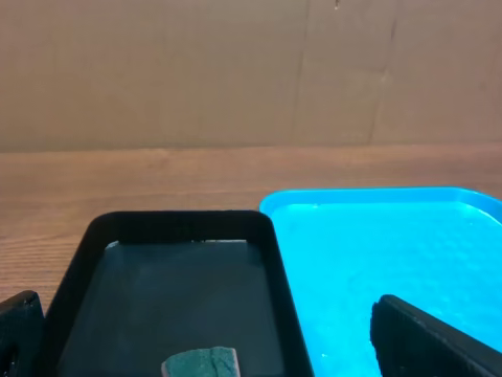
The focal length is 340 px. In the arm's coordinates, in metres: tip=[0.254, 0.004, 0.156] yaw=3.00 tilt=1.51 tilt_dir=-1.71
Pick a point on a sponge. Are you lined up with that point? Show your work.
Sponge: at (210, 361)
Going straight down, the gripper lands: below the image
Error right in the image ~ 0.003 m
Error up in the image ~ 0.074 m
Image right, in the arm's axes = (cos(yaw), sin(yaw)) = (cos(3.00), sin(3.00)) = (-0.990, 0.141)
Image up, in the arm's axes = (-sin(yaw), cos(yaw)) = (-0.141, -0.990)
Move = error right * image right + error up * image up = 0.003 * (-0.990, 0.141) + 0.074 * (-0.141, -0.990) = (-0.013, -0.073) m
Goal = tip + move = (0.254, 0.004) + (-0.013, -0.073) = (0.241, -0.069) m
Distance to move = sqrt((-0.013)**2 + (-0.073)**2) = 0.074 m
Lined up (within 0.02 m)? 0.074 >= 0.02, so no
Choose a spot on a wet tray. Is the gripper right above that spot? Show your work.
Wet tray: at (433, 245)
Going straight down, the gripper lands: below the image
Error right in the image ~ 0.246 m
Error up in the image ~ 0.222 m
Image right, in the arm's axes = (cos(yaw), sin(yaw)) = (cos(3.00), sin(3.00)) = (-0.990, 0.141)
Image up, in the arm's axes = (-sin(yaw), cos(yaw)) = (-0.141, -0.990)
Move = error right * image right + error up * image up = 0.246 * (-0.990, 0.141) + 0.222 * (-0.141, -0.990) = (-0.275, -0.185) m
Goal = tip + move = (0.254, 0.004) + (-0.275, -0.185) = (-0.021, -0.181) m
Distance to move = sqrt((-0.275)**2 + (-0.185)**2) = 0.331 m
Lined up (within 0.02 m)? 0.331 >= 0.02, so no
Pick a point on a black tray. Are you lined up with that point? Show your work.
Black tray: at (173, 288)
Going straight down, the gripper lands: below the image
Error right in the image ~ -0.031 m
Error up in the image ~ 0.163 m
Image right, in the arm's axes = (cos(yaw), sin(yaw)) = (cos(3.00), sin(3.00)) = (-0.990, 0.141)
Image up, in the arm's axes = (-sin(yaw), cos(yaw)) = (-0.141, -0.990)
Move = error right * image right + error up * image up = -0.031 * (-0.990, 0.141) + 0.163 * (-0.141, -0.990) = (0.008, -0.166) m
Goal = tip + move = (0.254, 0.004) + (0.008, -0.166) = (0.262, -0.162) m
Distance to move = sqrt(0.008**2 + (-0.166)**2) = 0.166 m
Lined up (within 0.02 m)? 0.166 >= 0.02, so no
